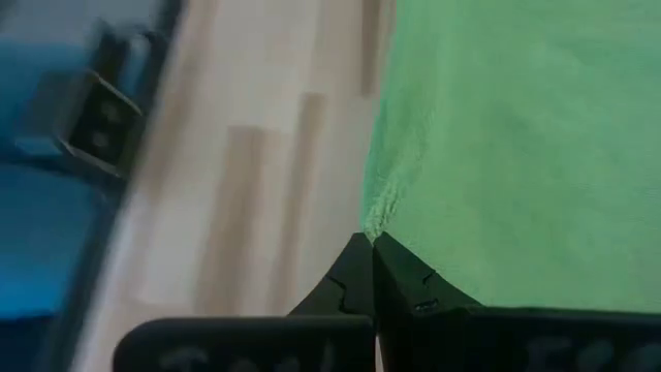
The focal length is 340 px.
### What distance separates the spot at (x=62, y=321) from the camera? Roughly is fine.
About 0.18 m.

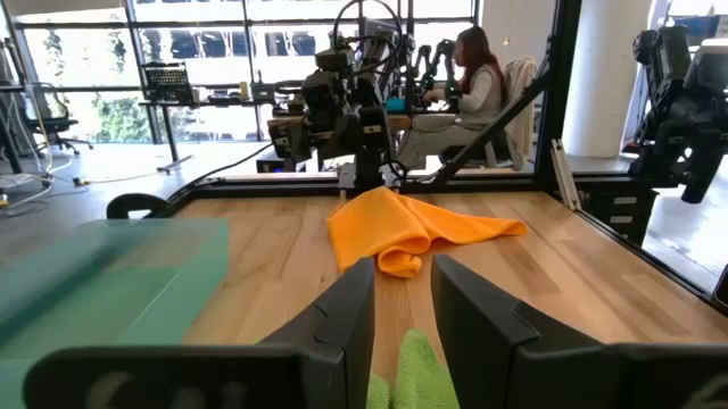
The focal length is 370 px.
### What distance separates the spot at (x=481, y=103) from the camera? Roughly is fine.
About 2.04 m.

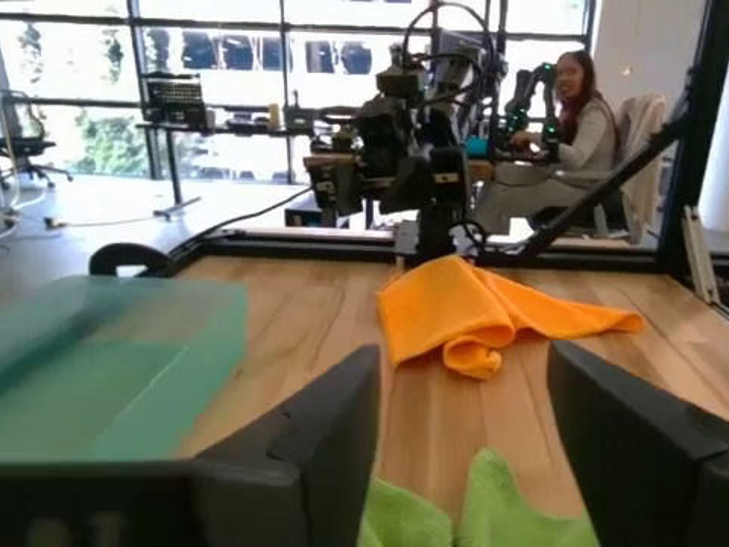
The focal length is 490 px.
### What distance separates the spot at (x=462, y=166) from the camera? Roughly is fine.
About 0.54 m.

